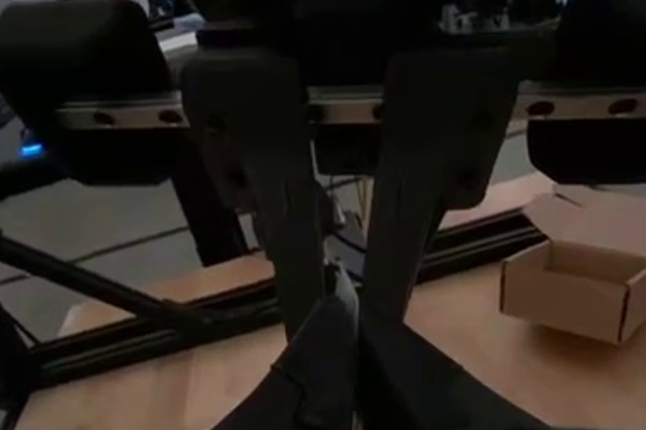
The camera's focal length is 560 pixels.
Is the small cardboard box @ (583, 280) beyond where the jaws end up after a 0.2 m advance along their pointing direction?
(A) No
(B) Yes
B

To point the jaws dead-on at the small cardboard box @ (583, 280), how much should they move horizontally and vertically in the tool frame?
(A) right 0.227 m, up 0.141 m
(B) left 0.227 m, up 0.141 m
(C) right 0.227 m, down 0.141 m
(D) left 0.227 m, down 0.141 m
C

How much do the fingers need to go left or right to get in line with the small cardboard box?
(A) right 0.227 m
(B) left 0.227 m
A

